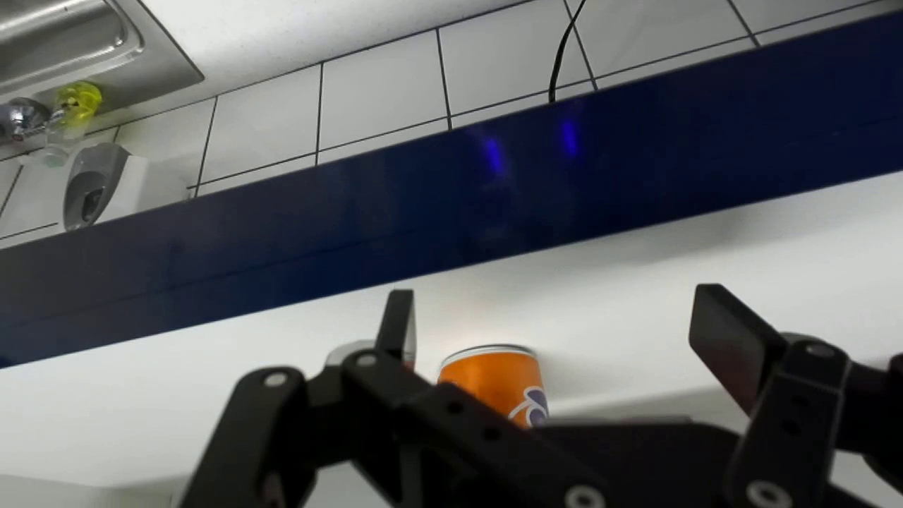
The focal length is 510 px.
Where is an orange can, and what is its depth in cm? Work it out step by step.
Pixel: (494, 378)
Endpoints: (458, 351), (546, 399)
Apparent size = sqrt((546 - 458)**2 + (399 - 351)**2) = 100 px
True size ~ 5.2 cm
Distance from the camera = focal length * true size / apparent size = 510 * 5.2 / 100 = 26.5 cm
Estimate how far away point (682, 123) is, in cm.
20.0
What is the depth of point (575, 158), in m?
0.20
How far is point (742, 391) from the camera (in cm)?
12.9
